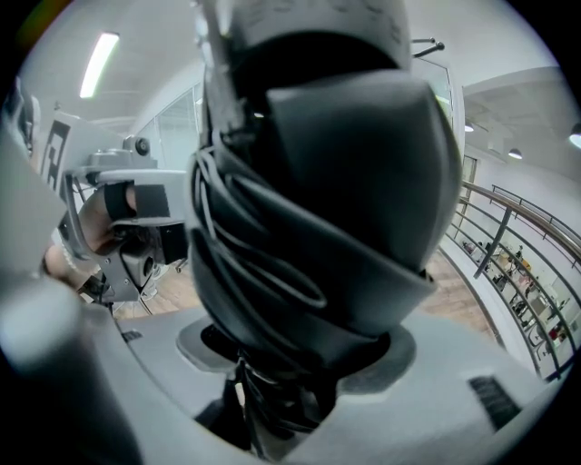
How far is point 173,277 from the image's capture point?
1.44 metres

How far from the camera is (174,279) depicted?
141.2 cm

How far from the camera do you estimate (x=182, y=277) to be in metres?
1.47
